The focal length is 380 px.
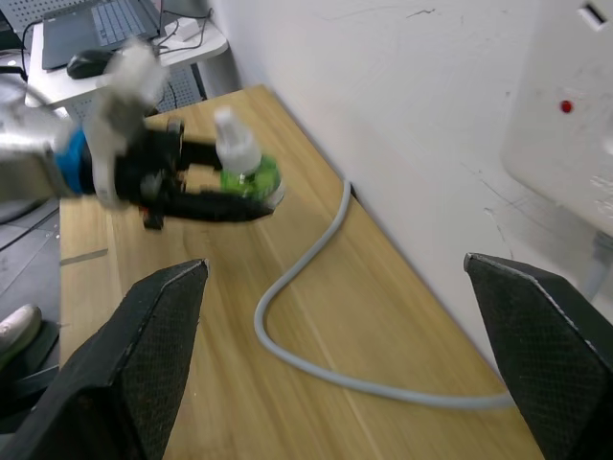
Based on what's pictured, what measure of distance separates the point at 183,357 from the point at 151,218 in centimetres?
23.6

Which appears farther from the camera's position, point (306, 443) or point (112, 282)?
point (112, 282)

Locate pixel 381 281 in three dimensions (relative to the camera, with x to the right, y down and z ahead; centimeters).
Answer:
(6.6, 4.8, 33.2)

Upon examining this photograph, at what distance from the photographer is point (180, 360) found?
8.1cm

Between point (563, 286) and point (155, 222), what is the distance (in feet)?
0.937

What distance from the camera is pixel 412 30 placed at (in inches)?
10.05

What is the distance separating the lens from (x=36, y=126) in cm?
27.9

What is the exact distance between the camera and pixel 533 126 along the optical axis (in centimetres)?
13.7

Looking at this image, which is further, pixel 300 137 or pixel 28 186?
pixel 300 137

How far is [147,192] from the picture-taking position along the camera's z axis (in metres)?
0.277

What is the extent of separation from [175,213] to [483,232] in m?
0.233

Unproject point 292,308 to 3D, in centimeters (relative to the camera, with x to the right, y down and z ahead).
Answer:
(-1.3, 7.0, 32.3)

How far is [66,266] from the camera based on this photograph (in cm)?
38.5

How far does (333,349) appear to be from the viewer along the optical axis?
29.5 centimetres

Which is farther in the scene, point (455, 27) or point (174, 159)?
point (174, 159)

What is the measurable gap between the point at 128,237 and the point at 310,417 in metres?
0.268

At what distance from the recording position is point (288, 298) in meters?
0.329

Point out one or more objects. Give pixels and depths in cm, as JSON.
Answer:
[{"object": "bottle", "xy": [243, 172], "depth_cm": 31.3}]
